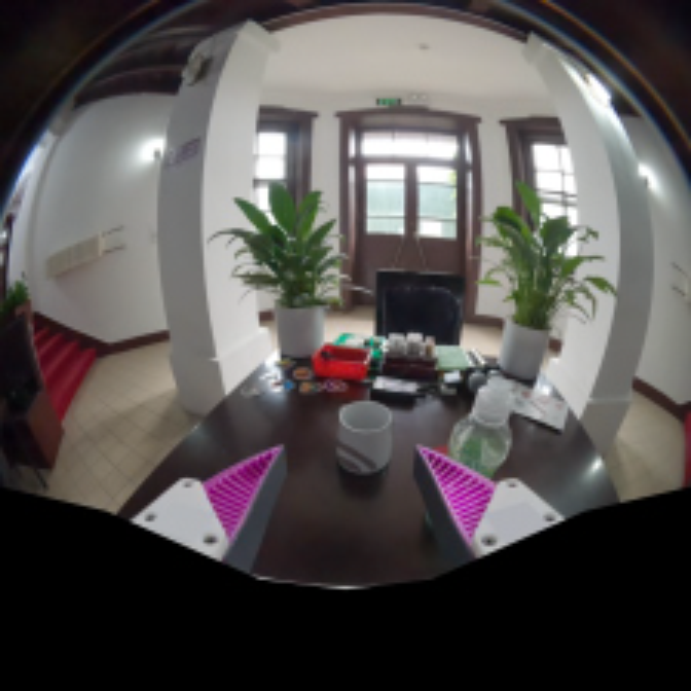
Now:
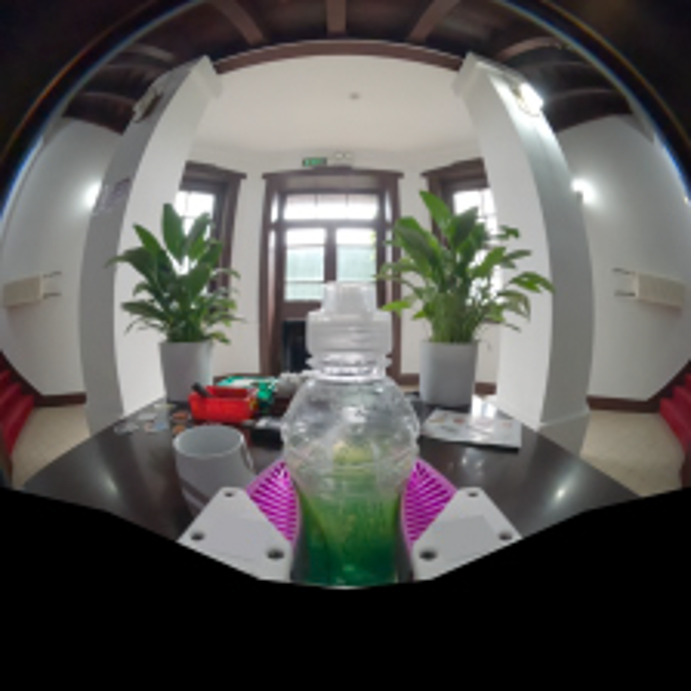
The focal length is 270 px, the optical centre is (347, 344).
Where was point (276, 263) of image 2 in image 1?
[356, 197]
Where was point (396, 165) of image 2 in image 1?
[473, 109]
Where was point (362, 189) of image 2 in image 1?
[441, 129]
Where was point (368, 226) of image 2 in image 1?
[448, 165]
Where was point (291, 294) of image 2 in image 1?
[372, 227]
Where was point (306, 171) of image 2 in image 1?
[382, 109]
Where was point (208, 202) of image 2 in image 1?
[280, 140]
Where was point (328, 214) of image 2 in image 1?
[407, 151]
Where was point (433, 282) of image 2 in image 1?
[523, 271]
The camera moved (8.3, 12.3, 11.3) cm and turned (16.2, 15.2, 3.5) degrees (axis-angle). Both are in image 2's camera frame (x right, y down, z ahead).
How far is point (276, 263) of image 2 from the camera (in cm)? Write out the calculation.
Match in image 1: (356, 197)
Lens distortion: too large to triangulate
Depth ≈ 365.8 cm
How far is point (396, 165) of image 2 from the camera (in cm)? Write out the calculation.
Match in image 1: (473, 109)
Lens distortion: too large to triangulate
Depth ≈ 320.6 cm
